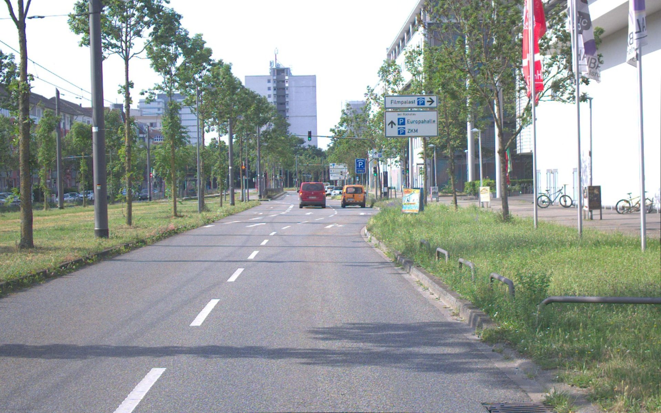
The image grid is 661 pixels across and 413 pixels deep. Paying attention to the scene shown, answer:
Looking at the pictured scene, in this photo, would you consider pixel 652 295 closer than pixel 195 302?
Yes

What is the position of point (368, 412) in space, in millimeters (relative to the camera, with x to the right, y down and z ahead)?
(273, 1433, 8101)

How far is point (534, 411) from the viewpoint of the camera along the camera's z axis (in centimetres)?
825

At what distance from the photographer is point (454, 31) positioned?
34.8 metres

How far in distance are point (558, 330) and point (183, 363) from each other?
141 inches

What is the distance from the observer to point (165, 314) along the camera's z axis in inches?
558

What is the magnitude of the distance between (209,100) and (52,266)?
42162mm

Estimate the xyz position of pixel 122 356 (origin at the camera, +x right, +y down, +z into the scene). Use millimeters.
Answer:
(-1855, 1385, 10646)

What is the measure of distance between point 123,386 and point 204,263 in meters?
14.5

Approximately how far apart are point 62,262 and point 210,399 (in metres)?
12.6

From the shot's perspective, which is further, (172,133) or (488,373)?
(172,133)

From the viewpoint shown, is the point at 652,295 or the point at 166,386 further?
the point at 652,295

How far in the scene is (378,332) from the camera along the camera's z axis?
12.6 metres

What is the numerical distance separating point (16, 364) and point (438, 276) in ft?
30.7

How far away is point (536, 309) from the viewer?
1227 cm

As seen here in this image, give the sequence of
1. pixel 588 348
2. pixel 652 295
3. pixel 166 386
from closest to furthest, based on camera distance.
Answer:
pixel 166 386
pixel 588 348
pixel 652 295

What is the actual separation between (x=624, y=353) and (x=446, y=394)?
76.9 inches

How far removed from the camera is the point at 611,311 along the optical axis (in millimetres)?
12617

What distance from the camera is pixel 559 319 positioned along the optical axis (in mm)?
11302

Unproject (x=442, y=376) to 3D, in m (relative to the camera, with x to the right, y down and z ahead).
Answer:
(0.96, 1.44, 9.86)

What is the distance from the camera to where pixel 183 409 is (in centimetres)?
816

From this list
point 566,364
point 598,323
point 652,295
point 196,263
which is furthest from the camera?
point 196,263

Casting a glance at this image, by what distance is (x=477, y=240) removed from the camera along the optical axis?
26.0 metres
